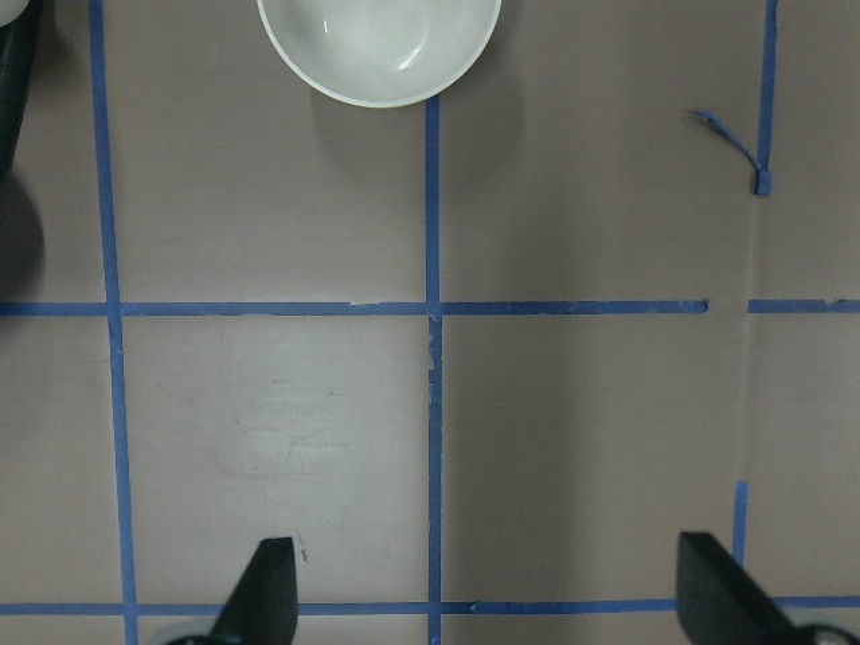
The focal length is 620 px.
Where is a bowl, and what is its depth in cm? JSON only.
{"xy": [368, 53], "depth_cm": 43.2}
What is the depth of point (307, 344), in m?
0.466
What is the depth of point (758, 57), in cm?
44.7
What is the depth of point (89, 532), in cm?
48.1
